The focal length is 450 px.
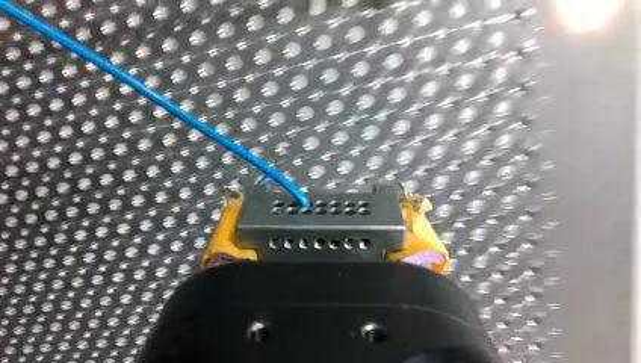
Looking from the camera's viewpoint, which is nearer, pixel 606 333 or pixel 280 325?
pixel 280 325

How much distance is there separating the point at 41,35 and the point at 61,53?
18 millimetres

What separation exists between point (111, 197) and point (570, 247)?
1.082 feet

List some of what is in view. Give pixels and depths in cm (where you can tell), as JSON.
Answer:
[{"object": "blue cable", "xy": [150, 94]}, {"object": "grey connector", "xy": [321, 217], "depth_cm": 11.6}, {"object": "perforated table", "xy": [114, 265], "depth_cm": 37.0}]

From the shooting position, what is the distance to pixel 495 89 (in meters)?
0.273

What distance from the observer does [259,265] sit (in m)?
0.088

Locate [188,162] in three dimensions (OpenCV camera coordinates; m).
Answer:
(-0.095, -0.017, 0.327)

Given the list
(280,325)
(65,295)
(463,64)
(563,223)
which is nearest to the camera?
(280,325)

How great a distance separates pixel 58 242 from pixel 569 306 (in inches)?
15.37

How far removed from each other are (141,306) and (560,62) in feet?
1.159

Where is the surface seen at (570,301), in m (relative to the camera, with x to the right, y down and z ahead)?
(0.171, 0.078, 0.308)

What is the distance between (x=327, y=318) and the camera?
76 mm

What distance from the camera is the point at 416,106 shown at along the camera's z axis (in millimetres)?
284

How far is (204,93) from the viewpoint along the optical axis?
1.010ft

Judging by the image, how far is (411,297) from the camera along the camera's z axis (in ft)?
0.263

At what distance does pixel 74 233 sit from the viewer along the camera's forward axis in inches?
14.43

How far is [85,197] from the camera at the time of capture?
354mm

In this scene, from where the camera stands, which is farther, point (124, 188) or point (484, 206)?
point (124, 188)
